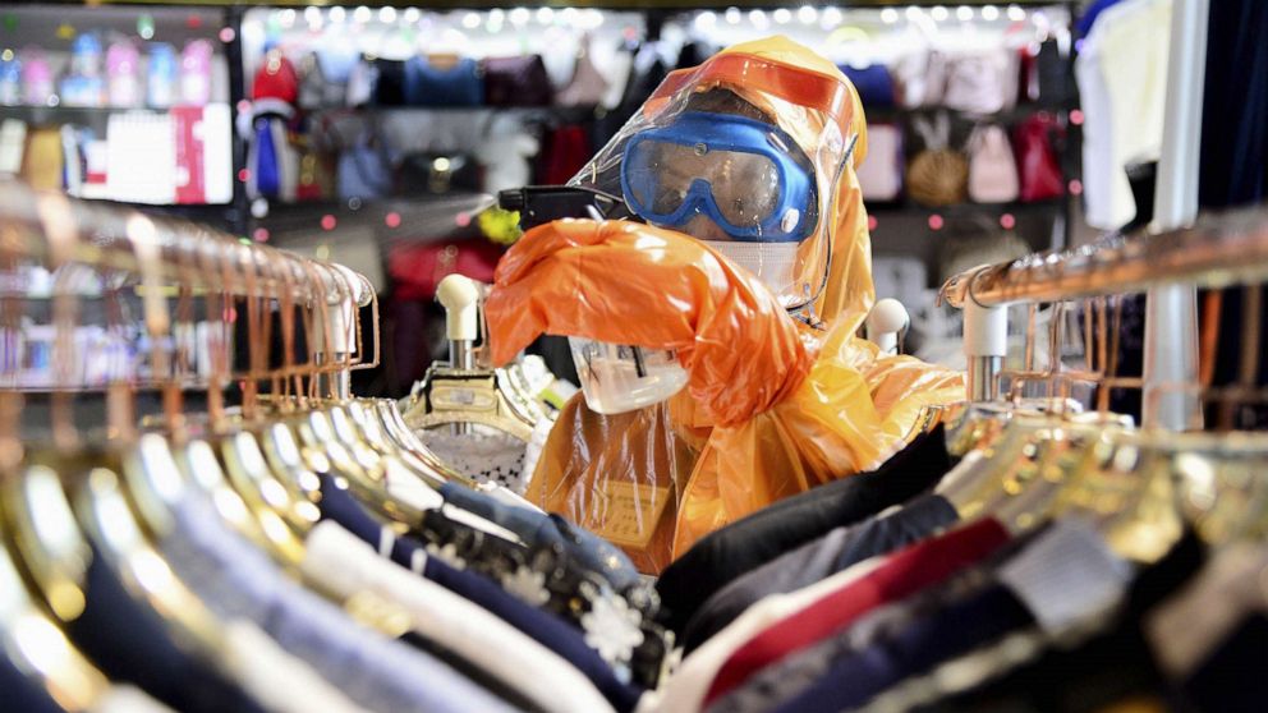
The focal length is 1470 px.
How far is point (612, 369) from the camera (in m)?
1.294
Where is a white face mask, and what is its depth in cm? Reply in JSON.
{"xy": [763, 262], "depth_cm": 143.3}
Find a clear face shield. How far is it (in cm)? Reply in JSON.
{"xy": [725, 192], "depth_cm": 143.0}
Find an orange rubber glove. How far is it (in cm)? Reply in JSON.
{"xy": [651, 309], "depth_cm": 117.7}
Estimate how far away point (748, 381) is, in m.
1.242
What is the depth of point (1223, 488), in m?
0.824
